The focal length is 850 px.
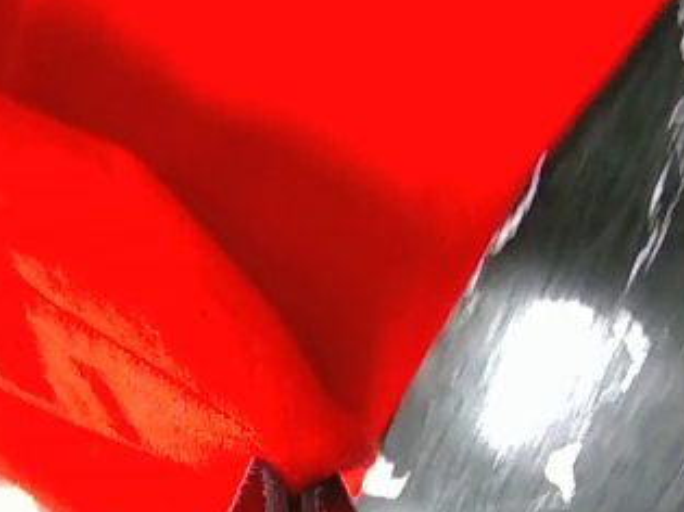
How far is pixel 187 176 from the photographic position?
180mm

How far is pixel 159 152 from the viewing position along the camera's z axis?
181 millimetres

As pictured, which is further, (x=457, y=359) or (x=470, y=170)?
(x=457, y=359)

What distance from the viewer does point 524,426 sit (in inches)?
7.36

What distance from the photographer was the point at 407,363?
0.19 meters

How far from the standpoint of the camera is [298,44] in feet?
0.54

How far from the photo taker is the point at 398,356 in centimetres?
18.3

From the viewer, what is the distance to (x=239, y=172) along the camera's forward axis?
177 millimetres

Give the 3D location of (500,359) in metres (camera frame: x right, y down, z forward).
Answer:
(0.034, 0.022, 0.183)

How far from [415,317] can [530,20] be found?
0.201ft

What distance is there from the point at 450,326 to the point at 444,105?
1.96 inches

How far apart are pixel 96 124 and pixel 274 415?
0.269 ft

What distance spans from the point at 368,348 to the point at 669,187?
66mm

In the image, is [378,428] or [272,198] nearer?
[272,198]

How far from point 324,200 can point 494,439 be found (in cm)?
6.7

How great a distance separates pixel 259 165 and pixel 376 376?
0.05m

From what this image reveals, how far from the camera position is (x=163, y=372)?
0.493 feet

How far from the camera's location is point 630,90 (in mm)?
156

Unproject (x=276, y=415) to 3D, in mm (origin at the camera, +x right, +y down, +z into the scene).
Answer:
(-11, 27, 142)

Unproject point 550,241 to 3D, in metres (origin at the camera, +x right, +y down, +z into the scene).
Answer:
(0.041, -0.002, 0.171)
